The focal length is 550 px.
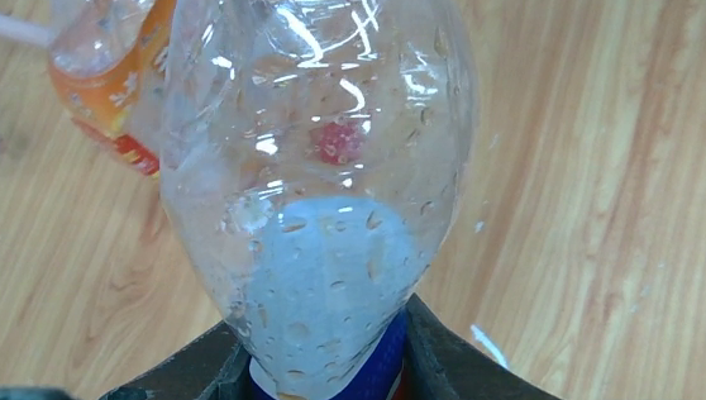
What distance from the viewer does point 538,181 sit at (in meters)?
0.33

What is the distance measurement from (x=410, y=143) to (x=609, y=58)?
0.31m

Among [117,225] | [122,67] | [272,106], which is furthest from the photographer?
[117,225]

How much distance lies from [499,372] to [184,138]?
0.197 ft

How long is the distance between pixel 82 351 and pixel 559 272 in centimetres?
32.3

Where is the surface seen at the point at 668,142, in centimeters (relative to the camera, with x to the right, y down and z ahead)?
(17.7, -3.2, 31.1)

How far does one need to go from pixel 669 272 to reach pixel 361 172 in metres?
0.28

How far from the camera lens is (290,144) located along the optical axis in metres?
0.07

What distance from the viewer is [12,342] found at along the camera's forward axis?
398 mm

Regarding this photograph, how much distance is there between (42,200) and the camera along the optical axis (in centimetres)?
43.1

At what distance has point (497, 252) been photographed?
319 mm

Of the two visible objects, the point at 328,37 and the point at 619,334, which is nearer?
the point at 328,37

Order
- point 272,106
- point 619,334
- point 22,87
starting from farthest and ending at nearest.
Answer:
point 22,87, point 619,334, point 272,106

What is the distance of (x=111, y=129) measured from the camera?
0.884ft

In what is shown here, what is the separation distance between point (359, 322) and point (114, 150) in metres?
0.25

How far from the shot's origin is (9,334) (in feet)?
1.32

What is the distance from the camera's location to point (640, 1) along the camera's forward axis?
341 millimetres

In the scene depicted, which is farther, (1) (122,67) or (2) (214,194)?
(1) (122,67)

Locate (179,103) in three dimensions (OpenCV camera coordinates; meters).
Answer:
(-0.025, -0.014, 0.078)

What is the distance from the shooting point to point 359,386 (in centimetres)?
8.3

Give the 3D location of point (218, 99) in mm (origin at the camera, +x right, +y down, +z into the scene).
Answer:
(-18, -13, 73)

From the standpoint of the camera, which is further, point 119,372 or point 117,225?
point 117,225

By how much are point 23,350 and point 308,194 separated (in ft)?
1.37
